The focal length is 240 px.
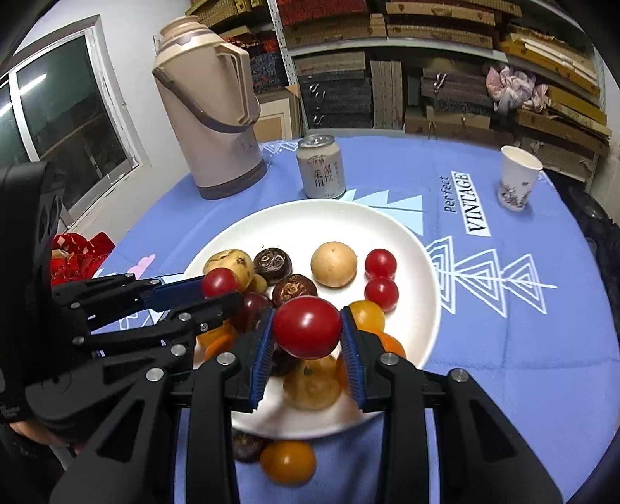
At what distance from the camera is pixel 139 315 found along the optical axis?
26.3 centimetres

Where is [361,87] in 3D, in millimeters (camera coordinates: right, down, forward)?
(288, -873, 995)

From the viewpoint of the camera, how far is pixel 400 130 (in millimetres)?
1091

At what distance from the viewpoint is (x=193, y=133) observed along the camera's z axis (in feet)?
1.131

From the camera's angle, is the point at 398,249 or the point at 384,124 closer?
the point at 398,249

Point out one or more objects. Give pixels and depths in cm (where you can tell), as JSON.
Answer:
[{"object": "dark fruit", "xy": [248, 446], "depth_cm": 12.8}, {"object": "beige thermos", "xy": [209, 113], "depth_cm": 32.2}, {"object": "white plate", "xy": [419, 264], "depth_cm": 20.1}, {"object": "drink can", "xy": [321, 168], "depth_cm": 31.1}, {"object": "orange tomato", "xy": [288, 461]}, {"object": "paper cup", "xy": [517, 178]}]

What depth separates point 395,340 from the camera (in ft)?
0.450

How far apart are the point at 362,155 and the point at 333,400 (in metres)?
0.430

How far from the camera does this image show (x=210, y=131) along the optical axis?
34.4 cm

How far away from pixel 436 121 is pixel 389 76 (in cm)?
33.1

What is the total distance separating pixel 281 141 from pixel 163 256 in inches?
16.09

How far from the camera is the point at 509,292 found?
0.181 meters

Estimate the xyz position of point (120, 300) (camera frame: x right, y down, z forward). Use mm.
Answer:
(-120, 29, 118)

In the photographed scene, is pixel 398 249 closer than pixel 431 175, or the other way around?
pixel 398 249

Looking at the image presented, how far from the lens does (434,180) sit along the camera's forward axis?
34.1 cm

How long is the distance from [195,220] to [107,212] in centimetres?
104.8
